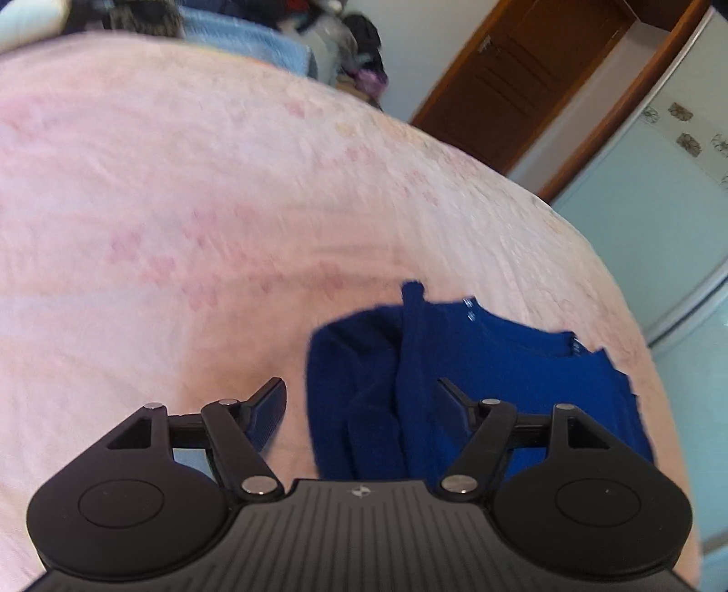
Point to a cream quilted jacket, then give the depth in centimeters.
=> no cream quilted jacket visible
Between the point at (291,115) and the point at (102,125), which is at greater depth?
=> the point at (291,115)
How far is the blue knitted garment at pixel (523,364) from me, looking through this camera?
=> 24.6 centimeters
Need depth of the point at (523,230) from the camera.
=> 49.3 centimeters
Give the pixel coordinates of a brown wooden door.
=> (514,78)
